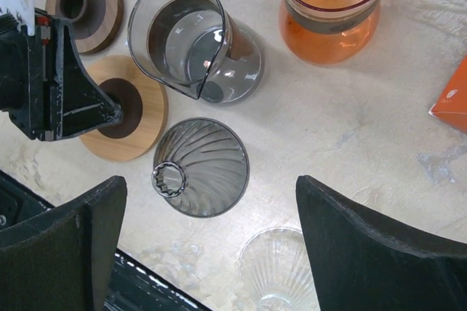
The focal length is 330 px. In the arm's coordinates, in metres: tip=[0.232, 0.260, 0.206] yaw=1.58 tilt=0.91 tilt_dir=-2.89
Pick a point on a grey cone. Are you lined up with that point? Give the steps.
Grey cone: at (208, 154)
Going straight down, the gripper lands at: (270, 159)
Gap right in the picture: about -0.066 m
Gap up in the picture: about 0.004 m
Picture right, in the arm's axes = (cos(yaw), sin(yaw)) = (cos(1.58), sin(1.58)) = (-0.009, 1.000)
Picture up, in the arm's axes = (-sin(yaw), cos(yaw)) = (-1.000, -0.009)
Move = gap right * picture right + gap up * picture up = -0.066 * (-0.009, 1.000) + 0.004 * (-1.000, -0.009) = (-0.003, -0.066) m
New position = tip + move = (0.232, 0.260) + (-0.003, -0.066) = (0.229, 0.194) m
Distance to move = sqrt((-0.003)^2 + (-0.066)^2) = 0.066 m
Lined up (within 0.02 m)? 0.066 >= 0.02, so no
